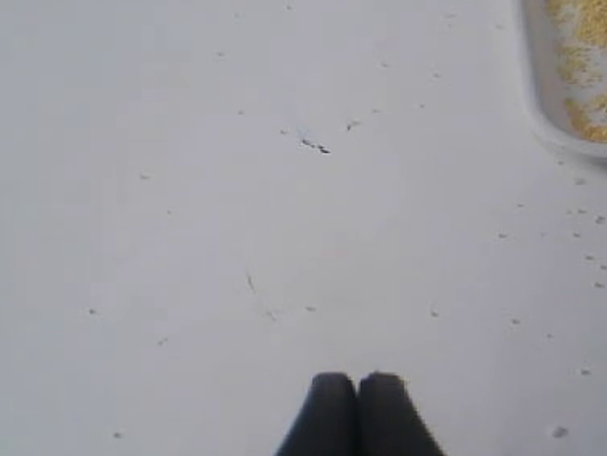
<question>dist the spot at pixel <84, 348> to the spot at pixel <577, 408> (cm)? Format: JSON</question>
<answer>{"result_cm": 15.9}</answer>
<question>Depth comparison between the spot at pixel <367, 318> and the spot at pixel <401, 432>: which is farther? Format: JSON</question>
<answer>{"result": "spot at pixel <367, 318>"}</answer>
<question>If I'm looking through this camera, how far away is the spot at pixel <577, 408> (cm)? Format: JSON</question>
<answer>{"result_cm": 23.5}</answer>
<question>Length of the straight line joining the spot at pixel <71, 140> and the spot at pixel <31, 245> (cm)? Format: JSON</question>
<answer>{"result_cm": 5.6}</answer>
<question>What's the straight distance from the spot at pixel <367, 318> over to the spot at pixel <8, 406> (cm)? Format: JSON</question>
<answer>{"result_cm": 11.7}</answer>
